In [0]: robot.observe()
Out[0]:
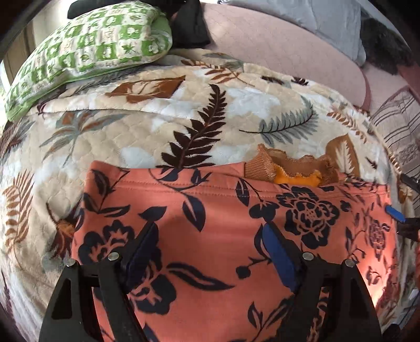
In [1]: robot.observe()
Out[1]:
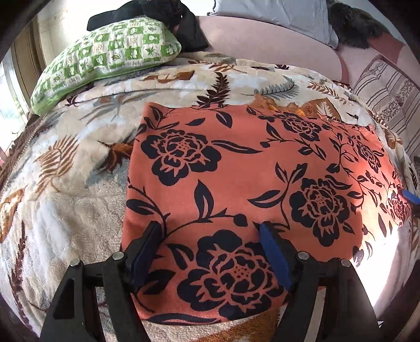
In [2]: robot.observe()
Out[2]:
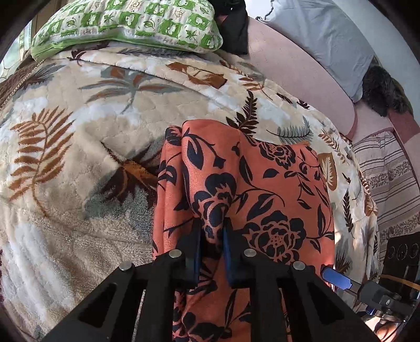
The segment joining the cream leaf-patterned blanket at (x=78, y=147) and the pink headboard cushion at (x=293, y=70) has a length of 0.59 m.
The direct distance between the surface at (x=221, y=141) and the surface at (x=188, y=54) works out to 0.34 m.
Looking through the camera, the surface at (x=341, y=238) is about 0.26 m away.
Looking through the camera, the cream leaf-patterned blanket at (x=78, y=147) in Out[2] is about 0.13 m away.
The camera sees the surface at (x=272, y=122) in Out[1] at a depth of 0.19 m.
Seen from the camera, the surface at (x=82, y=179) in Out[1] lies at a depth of 0.15 m.
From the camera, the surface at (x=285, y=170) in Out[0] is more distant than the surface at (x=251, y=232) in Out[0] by 0.05 m.
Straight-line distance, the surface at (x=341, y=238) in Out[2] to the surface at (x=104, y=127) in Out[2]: 0.48 m.
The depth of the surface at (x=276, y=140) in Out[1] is 0.17 m.
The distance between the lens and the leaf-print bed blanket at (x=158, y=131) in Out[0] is 0.20 m.
